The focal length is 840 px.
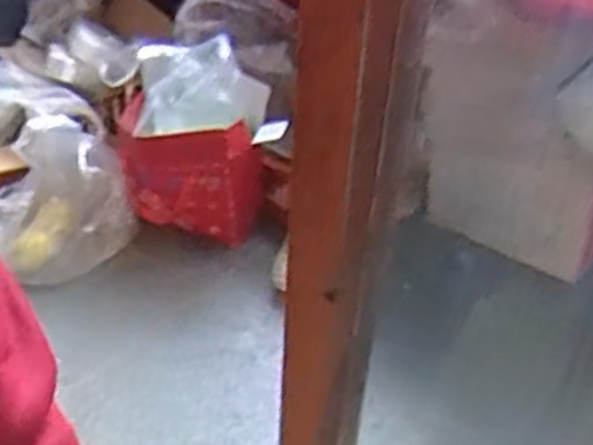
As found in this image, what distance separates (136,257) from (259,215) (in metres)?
0.282

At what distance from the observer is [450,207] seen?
62.74 inches

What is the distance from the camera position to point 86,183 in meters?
1.542

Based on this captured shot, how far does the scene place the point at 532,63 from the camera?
1.280 metres

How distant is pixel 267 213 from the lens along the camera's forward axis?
1719mm

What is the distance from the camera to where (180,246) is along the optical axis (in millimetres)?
1609

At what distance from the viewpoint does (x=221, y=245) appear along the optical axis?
1.610m

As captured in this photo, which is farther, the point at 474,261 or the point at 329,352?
the point at 474,261

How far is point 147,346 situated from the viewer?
147.2cm

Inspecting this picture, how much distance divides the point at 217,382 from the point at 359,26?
115.9 centimetres

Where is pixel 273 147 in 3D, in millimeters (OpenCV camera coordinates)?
(-45, -142, 1589)

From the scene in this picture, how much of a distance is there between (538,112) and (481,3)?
18.7 centimetres

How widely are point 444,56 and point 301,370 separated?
38.18 inches

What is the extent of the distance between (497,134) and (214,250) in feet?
1.849

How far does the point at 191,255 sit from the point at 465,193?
52.3 centimetres

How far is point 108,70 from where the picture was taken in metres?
1.599

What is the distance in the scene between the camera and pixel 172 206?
159.2 centimetres

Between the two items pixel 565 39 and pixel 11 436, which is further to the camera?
pixel 565 39

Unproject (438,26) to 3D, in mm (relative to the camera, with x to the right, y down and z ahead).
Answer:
(229, -317, 1373)

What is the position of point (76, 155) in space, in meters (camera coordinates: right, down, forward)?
(-0.410, -0.125, 1.544)

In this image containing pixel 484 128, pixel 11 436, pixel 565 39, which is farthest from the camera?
pixel 484 128

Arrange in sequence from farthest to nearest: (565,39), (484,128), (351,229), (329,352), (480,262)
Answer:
(480,262) > (484,128) > (565,39) > (329,352) > (351,229)

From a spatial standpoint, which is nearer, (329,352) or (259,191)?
(329,352)
